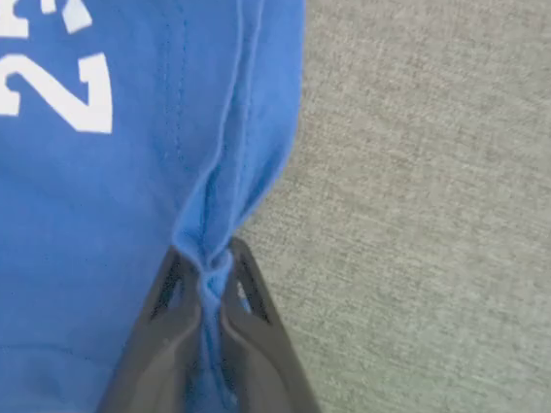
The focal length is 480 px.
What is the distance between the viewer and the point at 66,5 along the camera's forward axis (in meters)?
0.110

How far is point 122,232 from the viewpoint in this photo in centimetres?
10.4

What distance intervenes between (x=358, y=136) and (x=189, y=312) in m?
0.064

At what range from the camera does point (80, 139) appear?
10.6cm

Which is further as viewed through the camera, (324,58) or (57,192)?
(324,58)

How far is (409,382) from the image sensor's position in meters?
0.115

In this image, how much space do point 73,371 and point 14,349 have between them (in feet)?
0.048

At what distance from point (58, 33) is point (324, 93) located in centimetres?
6.7

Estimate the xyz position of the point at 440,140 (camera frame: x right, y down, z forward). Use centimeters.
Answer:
(3.9, -1.6, 12.4)

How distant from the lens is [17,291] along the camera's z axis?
10.1 cm

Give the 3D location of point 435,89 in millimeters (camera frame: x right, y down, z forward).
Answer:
(39, -29, 126)

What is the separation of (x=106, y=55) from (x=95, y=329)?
0.208 ft

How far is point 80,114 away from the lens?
107 mm

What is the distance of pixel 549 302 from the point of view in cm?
12.1

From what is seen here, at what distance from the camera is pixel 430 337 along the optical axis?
11.7 cm

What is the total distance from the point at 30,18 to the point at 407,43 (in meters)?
0.094

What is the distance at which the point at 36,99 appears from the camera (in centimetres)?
10.6

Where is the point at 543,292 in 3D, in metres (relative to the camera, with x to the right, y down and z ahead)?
(0.060, 0.020, 0.121)
